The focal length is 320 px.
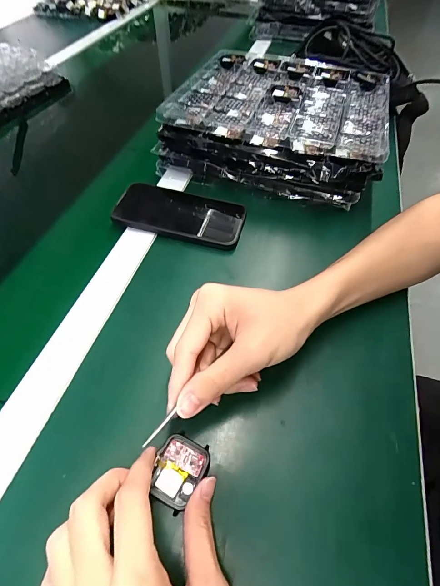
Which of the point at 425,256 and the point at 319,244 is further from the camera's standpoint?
the point at 319,244

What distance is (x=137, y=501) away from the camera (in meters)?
0.190

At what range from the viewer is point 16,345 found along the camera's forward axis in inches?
22.70

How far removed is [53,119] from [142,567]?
2.687ft

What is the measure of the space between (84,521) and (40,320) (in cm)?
47.9

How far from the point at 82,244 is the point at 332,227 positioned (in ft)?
1.313

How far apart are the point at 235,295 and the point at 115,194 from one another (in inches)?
13.94

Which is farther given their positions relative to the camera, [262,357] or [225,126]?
[225,126]

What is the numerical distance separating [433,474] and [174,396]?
1.300 ft

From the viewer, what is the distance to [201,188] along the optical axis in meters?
0.461

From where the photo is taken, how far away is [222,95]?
0.453 metres

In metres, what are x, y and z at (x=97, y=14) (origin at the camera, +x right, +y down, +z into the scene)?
(-0.377, -0.861, 0.978)

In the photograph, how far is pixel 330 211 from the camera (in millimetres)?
420

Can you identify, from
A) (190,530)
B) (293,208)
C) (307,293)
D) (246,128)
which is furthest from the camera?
(293,208)

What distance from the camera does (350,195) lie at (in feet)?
1.300

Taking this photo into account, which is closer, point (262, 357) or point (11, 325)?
point (262, 357)

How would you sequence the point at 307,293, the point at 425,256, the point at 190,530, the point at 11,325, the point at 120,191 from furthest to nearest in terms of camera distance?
the point at 11,325 > the point at 120,191 > the point at 425,256 > the point at 307,293 > the point at 190,530

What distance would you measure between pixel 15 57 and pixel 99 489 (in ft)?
2.536

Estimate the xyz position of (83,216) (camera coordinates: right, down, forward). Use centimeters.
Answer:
(-21.9, -12.3, 50.8)

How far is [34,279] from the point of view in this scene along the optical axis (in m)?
0.553

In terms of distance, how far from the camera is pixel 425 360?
1241 mm

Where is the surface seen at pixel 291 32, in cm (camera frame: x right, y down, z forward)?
(17.2, -62.5, 76.0)

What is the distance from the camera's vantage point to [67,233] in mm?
521
